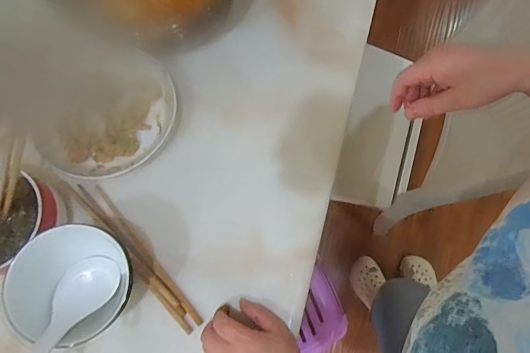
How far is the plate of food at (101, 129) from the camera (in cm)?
55.2
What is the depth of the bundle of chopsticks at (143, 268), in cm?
50.9
